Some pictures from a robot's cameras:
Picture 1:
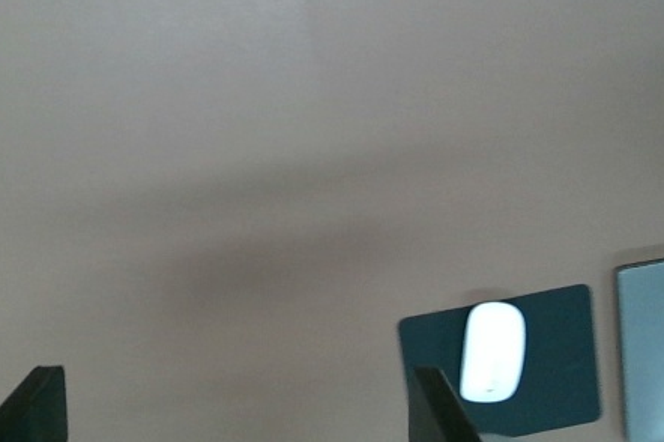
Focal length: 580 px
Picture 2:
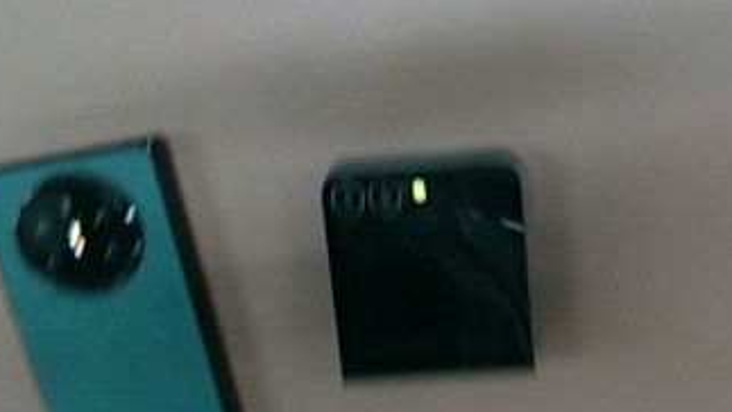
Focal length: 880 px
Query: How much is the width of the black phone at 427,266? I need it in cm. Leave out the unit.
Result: 6.9
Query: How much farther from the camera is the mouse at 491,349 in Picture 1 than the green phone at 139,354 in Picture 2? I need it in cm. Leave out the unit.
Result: 26.4
